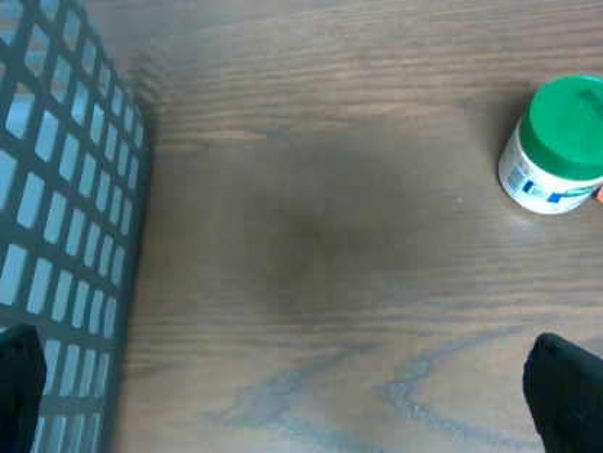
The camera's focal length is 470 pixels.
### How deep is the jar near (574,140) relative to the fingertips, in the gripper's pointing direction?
7.9in

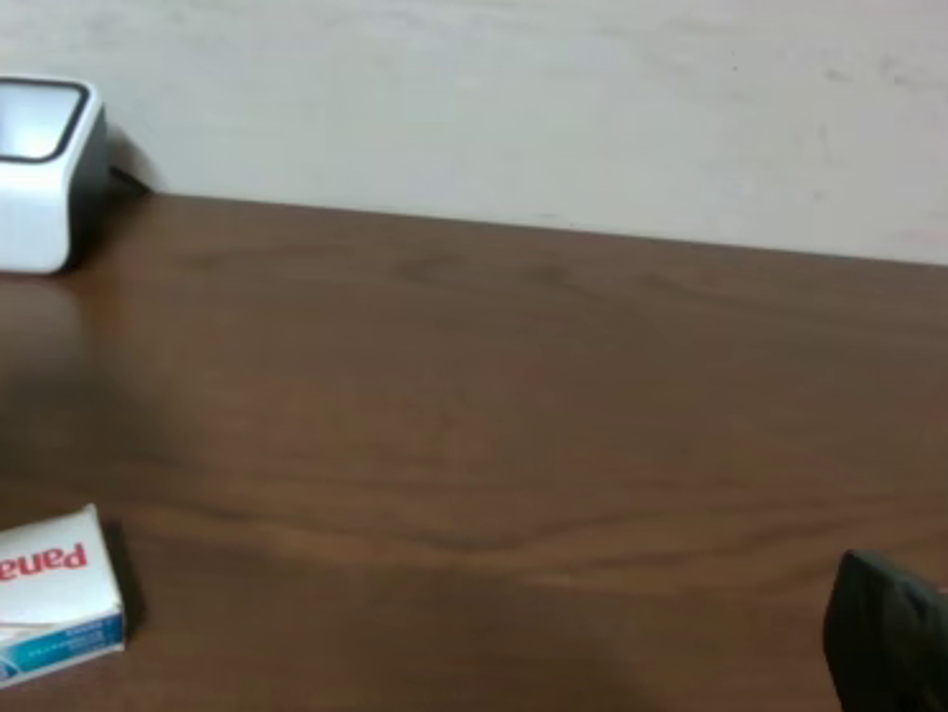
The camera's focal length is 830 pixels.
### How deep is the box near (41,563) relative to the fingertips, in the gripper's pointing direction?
5.5in

